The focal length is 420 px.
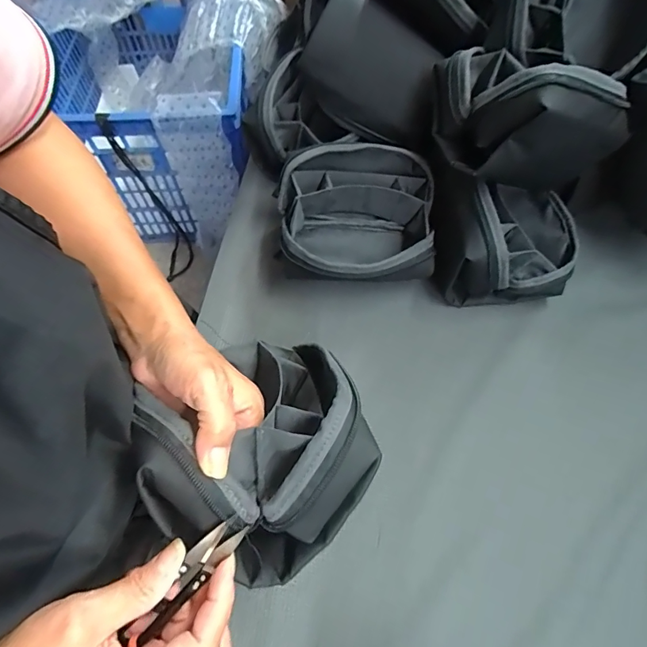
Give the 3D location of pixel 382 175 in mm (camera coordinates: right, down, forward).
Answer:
(67, -167, 467)

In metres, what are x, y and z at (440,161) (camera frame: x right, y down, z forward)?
(0.128, -0.177, 0.448)

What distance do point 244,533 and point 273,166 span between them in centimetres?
45.6

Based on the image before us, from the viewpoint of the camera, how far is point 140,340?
27.8 centimetres

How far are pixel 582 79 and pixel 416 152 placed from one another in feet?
0.583

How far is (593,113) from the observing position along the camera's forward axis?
0.333m

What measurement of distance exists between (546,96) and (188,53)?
1704 mm

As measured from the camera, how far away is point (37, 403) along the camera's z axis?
0.184 metres

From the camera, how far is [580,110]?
324mm

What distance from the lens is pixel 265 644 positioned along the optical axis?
33.1 cm

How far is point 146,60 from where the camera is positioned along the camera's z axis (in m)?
2.170

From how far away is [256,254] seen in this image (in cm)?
51.9

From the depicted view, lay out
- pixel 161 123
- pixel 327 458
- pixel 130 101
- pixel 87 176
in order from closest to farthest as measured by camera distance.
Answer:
pixel 327 458
pixel 87 176
pixel 161 123
pixel 130 101

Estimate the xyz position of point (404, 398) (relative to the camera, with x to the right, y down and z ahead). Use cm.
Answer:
(8.3, 7.6, 42.8)

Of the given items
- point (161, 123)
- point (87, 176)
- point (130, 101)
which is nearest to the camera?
point (87, 176)

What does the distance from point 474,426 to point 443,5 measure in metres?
0.441

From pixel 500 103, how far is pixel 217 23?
1.615 metres

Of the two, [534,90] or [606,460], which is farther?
[606,460]

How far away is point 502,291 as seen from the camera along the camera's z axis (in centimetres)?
43.5

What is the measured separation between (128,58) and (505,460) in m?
2.618

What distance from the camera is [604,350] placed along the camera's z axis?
45.4 cm

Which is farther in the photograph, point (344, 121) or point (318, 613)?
point (344, 121)

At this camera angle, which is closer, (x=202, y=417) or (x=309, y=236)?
(x=202, y=417)
